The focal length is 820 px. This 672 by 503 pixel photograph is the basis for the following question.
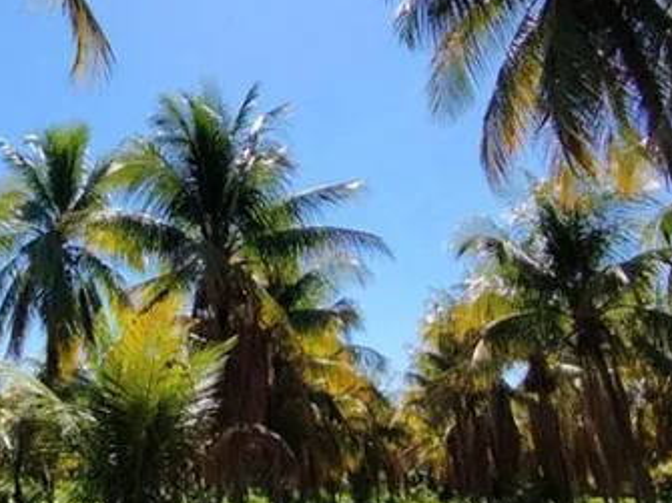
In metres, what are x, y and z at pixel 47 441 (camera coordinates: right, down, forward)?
(-3.42, 2.27, 9.34)

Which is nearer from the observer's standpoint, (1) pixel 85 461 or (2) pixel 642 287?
(1) pixel 85 461

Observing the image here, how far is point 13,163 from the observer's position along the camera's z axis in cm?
1908

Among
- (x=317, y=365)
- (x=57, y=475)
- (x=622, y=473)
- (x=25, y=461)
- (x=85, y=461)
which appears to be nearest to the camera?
(x=85, y=461)

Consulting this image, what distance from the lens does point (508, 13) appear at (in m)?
13.2

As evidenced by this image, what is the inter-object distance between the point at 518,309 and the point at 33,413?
14.6 meters

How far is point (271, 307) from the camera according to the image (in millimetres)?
16390

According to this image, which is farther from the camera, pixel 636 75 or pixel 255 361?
pixel 255 361

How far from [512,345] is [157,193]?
1002cm

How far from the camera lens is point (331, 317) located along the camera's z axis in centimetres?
2141

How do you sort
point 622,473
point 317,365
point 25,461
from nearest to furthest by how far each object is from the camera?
1. point 25,461
2. point 317,365
3. point 622,473

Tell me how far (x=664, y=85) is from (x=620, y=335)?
32.1ft

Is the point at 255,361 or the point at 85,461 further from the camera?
the point at 255,361

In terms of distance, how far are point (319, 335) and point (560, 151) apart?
34.3ft

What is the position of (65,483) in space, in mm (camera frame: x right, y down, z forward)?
(-3437, 2964, 10086)

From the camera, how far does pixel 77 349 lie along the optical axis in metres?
18.2

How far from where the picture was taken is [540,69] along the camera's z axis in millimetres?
12699

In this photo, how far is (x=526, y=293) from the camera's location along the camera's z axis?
2022 centimetres

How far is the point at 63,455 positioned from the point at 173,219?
726cm

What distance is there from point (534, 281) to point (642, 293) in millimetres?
2177

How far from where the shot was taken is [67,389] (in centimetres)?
981

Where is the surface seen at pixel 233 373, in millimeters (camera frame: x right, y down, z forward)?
(-2019, 2330, 15750)

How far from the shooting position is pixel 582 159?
12.7 metres
